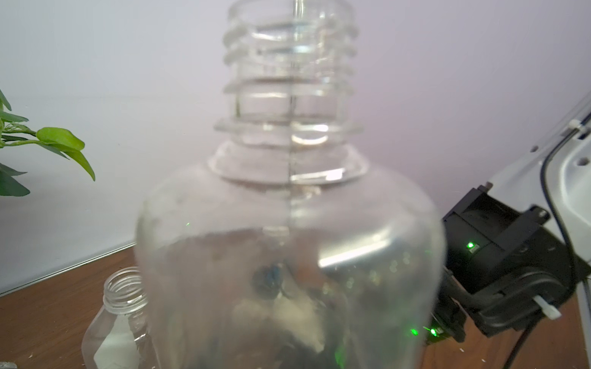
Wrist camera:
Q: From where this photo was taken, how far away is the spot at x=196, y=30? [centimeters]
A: The depth is 55 centimeters.
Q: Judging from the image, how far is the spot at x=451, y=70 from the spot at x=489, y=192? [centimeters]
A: Just about 44 centimeters.
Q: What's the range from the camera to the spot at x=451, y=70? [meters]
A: Its depth is about 0.56 meters.
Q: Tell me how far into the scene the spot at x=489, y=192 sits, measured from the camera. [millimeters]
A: I'd estimate 217 millimeters.
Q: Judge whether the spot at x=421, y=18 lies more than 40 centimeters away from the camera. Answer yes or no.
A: Yes.
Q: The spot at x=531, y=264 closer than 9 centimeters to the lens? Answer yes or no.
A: No.
